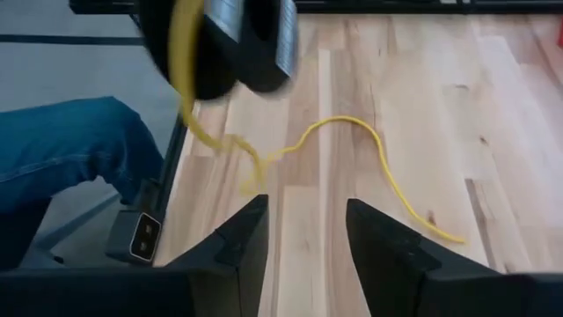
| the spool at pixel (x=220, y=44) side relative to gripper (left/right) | left |
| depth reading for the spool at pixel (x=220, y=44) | 9.2 centimeters |
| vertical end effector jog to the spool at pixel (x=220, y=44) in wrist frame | up 5.8 centimeters |
